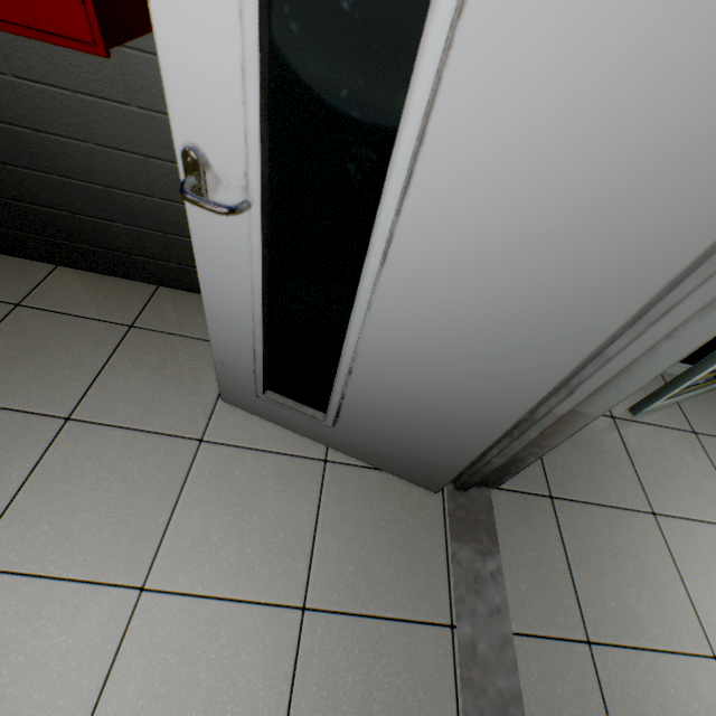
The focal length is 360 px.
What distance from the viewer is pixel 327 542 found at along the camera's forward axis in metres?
1.28

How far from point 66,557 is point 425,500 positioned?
123 cm

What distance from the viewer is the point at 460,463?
1.24m

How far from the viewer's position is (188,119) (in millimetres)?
699

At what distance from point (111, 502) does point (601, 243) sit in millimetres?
1564

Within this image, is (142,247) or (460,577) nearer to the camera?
(460,577)

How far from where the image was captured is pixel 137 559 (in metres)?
1.14

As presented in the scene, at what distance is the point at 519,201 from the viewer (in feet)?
1.98

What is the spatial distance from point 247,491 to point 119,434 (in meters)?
0.55

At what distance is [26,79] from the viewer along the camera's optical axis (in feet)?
3.99

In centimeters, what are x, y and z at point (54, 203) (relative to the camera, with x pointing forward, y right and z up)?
(156, -133, 68)

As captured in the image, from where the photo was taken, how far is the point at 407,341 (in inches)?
36.1

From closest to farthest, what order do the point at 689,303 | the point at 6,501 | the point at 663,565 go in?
the point at 689,303 → the point at 6,501 → the point at 663,565

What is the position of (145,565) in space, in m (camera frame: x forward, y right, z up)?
(1.14, -0.67, -0.66)

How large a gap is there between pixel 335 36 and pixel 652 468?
2198 millimetres

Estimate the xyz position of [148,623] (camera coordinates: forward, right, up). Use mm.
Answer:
(1055, -618, -783)

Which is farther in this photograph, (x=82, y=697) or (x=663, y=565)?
(x=663, y=565)

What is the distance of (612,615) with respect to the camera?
132 centimetres

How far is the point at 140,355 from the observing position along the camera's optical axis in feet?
5.27

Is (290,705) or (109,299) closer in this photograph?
(290,705)

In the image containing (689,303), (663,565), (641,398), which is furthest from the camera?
(641,398)

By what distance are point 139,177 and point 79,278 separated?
2.36 feet

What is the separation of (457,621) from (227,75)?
159 centimetres
